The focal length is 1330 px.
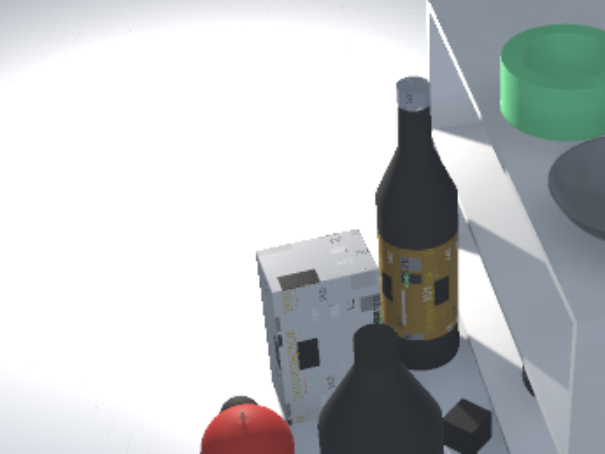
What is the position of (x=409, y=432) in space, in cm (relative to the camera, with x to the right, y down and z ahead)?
(7.2, 13.8, 89.0)

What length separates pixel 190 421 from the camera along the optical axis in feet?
4.169

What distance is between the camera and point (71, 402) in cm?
130.6

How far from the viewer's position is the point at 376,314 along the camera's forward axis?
1.202 m

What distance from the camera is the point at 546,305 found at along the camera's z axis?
3.709ft

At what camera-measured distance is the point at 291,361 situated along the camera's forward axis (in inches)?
47.57

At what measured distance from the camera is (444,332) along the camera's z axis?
127.8cm

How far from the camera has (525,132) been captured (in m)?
1.085

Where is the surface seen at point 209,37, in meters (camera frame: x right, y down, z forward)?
(-0.127, -0.261, 1.873)

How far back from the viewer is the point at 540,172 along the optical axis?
1039mm

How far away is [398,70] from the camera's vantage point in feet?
5.790
